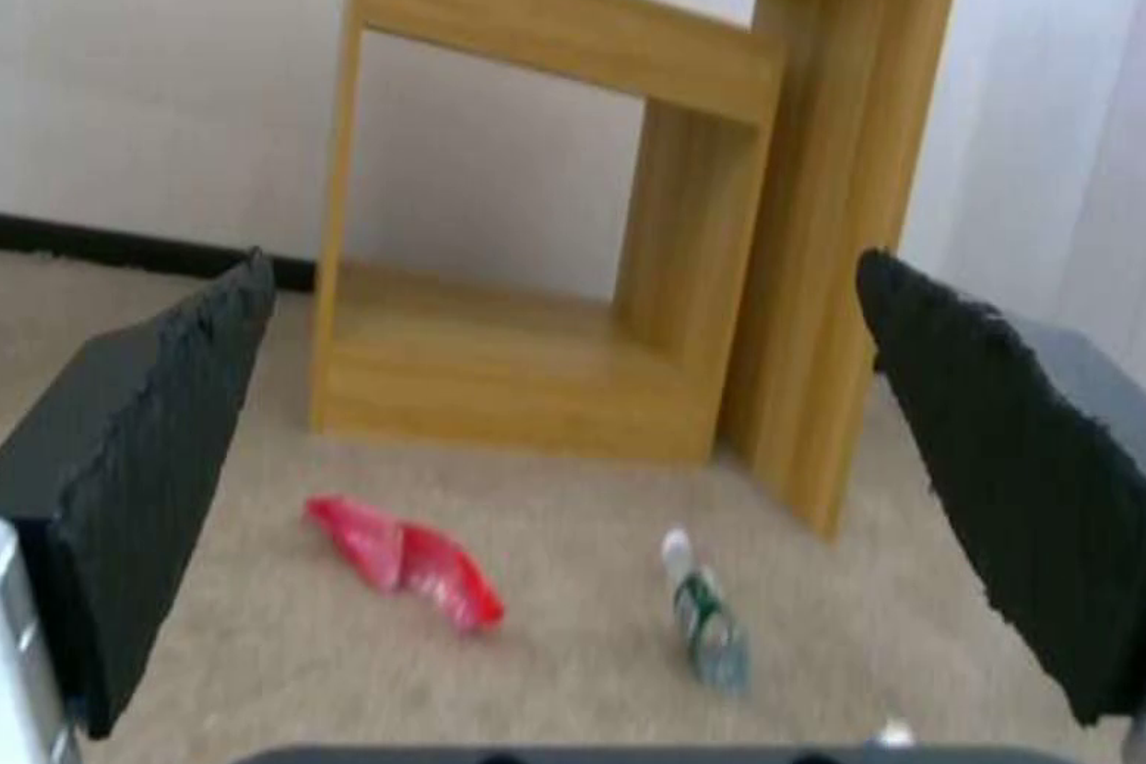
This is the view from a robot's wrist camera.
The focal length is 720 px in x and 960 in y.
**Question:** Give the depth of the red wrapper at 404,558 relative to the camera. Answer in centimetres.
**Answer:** Looks like 68.2 cm.

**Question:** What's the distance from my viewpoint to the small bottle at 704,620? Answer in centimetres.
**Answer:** Maybe 65.9 cm.

